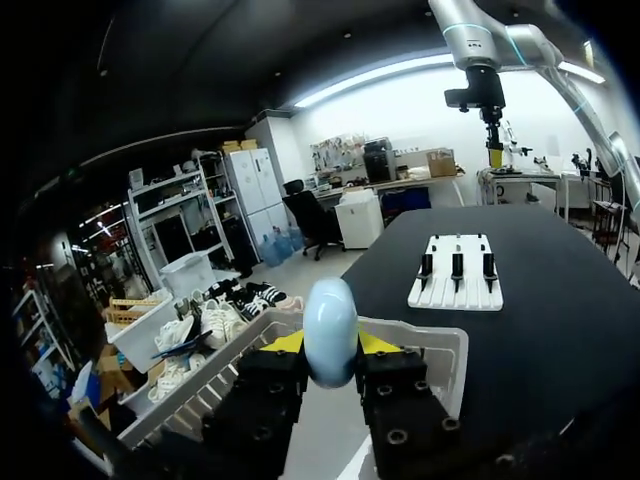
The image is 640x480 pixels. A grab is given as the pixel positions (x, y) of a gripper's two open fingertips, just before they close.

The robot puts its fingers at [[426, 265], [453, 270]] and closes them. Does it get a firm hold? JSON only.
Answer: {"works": false, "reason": "finger_hits_object"}

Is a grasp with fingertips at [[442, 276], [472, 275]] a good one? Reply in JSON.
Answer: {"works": true}

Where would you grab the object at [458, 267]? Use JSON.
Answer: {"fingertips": [[446, 276], [468, 276]]}

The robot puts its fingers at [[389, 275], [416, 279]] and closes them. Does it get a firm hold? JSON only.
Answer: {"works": false, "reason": "misses"}

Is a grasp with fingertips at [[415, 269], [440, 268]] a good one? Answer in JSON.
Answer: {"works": true}

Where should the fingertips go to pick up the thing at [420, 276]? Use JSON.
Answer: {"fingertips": [[415, 274], [436, 276]]}

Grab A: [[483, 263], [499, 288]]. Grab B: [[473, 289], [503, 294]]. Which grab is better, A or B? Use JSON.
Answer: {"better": "A", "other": "misses"}

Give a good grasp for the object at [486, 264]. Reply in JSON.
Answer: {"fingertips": [[477, 272], [499, 272]]}

